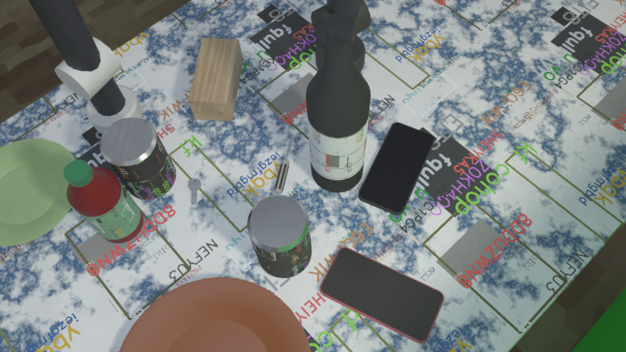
> In three-dimensional space, how far apart are the screwdriver near (283,172) and the can near (138,158)?
(a) 20.2 centimeters
(b) 42.4 centimeters
(c) 88.8 centimeters
(a) 20.2 centimeters
> In three-dimensional space, how far apart are the point at (423,89) and the bottle near (337,111)?
(a) 16.0 centimeters
(b) 29.8 centimeters
(b) 29.8 centimeters
> In three-dimensional space, how far apart are the point at (372,33) and the point at (298,231)?
(a) 200.4 centimeters
(b) 43.0 centimeters
(c) 92.9 centimeters
(b) 43.0 centimeters
